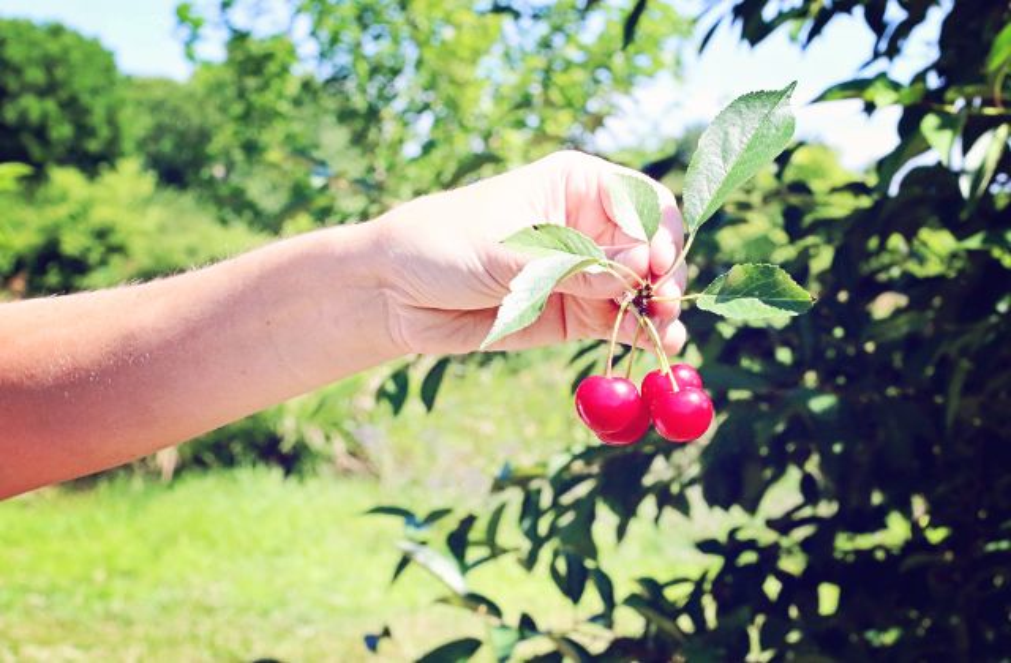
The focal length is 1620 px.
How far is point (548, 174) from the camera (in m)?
0.537
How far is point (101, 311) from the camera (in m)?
0.669
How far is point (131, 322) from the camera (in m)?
0.657
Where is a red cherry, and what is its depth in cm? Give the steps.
Pixel: (607, 403)
Opposite edges: (575, 400), (640, 408)
Size in pixels = √((640 − 575)² + (408 − 400)²) = 65 px
Real size ≈ 2.0 cm
Distance = focal length × real size / size in pixels = 1620 × 2.0 / 65 = 49.8 cm
